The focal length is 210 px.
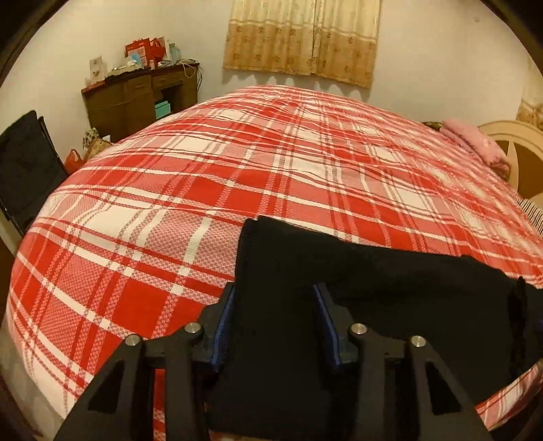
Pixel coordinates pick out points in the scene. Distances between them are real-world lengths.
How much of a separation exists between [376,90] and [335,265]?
2.262 meters

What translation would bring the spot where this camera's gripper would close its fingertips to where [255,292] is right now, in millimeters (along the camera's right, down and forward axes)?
(-10, -3, -19)

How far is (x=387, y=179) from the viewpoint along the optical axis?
0.268m

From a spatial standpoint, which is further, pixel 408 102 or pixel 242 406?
pixel 408 102

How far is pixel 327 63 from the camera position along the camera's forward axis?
142.9 cm

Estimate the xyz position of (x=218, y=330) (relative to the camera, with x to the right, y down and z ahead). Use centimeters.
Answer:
(-2.2, 3.8, 7.5)

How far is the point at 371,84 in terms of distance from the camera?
1.510m

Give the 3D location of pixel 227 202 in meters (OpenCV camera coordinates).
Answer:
(-0.039, -0.026, 0.169)

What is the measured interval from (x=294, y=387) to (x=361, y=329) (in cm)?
4.1

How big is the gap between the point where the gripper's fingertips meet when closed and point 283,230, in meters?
0.038

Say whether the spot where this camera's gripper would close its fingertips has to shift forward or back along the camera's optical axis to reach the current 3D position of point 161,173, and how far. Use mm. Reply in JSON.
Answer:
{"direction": "forward", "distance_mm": 53}

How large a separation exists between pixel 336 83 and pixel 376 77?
0.437 metres

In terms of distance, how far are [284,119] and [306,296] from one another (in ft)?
1.309

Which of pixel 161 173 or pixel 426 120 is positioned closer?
pixel 161 173

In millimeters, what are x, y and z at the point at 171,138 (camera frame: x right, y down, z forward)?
(-146, -136, 250)

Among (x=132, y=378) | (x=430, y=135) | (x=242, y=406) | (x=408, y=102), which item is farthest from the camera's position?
(x=408, y=102)

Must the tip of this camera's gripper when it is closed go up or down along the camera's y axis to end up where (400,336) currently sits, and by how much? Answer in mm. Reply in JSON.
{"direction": "down", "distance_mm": 28}

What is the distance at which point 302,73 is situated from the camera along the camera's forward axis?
1507 mm

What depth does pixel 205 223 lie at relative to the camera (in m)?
0.146

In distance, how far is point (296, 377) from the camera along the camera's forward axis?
81 mm

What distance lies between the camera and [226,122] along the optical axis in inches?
12.56

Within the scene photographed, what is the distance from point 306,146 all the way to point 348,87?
1.974 meters

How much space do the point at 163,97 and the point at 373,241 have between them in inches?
85.75

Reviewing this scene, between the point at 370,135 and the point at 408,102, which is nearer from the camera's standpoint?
the point at 370,135

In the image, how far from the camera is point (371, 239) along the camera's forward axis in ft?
0.569

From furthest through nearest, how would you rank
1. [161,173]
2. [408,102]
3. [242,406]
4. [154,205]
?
1. [408,102]
2. [161,173]
3. [154,205]
4. [242,406]

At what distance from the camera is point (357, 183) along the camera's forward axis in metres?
0.244
